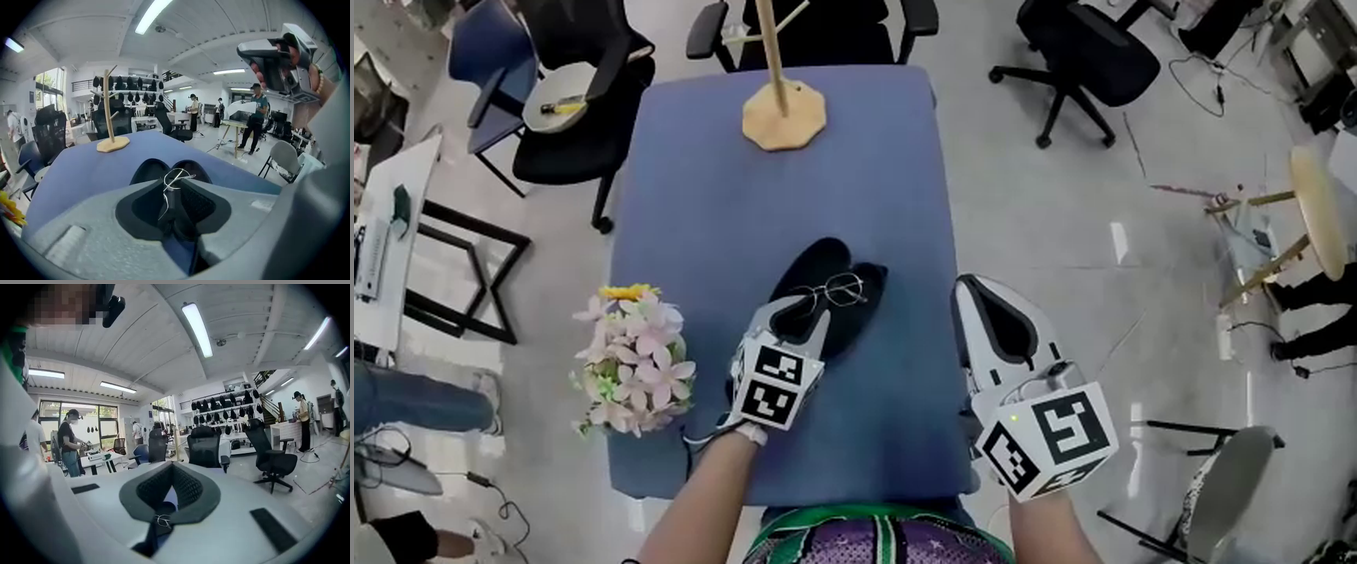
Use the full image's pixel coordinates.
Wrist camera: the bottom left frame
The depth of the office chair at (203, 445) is 1.19 metres.
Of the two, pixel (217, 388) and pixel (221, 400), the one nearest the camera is pixel (221, 400).
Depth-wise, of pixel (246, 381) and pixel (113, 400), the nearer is pixel (246, 381).
